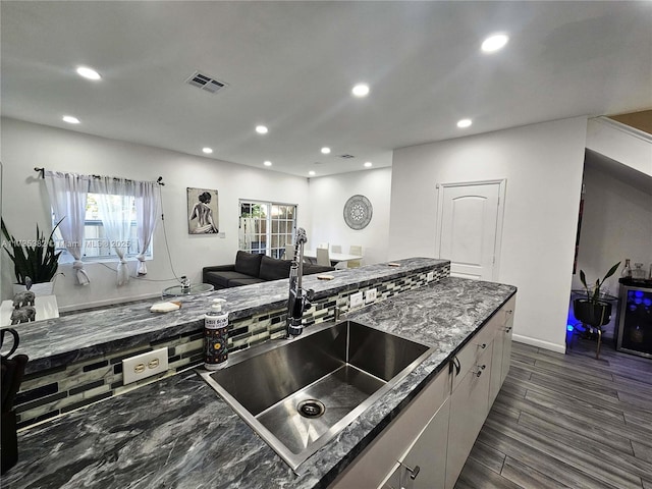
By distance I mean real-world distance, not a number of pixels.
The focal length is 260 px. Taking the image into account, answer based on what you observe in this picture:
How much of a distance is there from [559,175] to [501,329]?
2.25 metres

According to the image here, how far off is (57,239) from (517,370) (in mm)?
6159

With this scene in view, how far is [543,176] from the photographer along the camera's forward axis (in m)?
3.10

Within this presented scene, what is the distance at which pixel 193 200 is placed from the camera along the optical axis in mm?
5223

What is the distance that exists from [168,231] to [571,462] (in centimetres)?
581

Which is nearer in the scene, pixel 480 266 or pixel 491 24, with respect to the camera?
pixel 491 24

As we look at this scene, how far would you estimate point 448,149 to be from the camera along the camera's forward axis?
381cm

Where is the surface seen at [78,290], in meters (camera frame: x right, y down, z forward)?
(-3.85, 0.72, 4.05)

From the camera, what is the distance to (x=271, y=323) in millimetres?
1108

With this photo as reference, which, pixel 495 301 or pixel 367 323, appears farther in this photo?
pixel 495 301

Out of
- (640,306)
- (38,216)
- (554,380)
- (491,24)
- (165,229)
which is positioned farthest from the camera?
(165,229)

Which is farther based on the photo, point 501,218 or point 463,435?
point 501,218

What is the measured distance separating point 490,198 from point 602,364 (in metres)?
2.13

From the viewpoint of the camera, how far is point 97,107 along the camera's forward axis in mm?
3041

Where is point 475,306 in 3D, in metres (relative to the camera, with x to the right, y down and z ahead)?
(1.01, 0.42, 1.76)

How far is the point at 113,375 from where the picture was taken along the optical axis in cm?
73

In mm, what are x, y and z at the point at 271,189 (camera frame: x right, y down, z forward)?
(-1382, -1382, 6605)

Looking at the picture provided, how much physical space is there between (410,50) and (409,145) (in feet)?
7.70

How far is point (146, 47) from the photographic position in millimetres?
1979

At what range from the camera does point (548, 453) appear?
1.65 m

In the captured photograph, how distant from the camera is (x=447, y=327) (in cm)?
137

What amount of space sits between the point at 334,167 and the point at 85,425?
232 inches

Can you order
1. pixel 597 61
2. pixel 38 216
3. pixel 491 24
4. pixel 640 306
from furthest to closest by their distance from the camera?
1. pixel 38 216
2. pixel 640 306
3. pixel 597 61
4. pixel 491 24
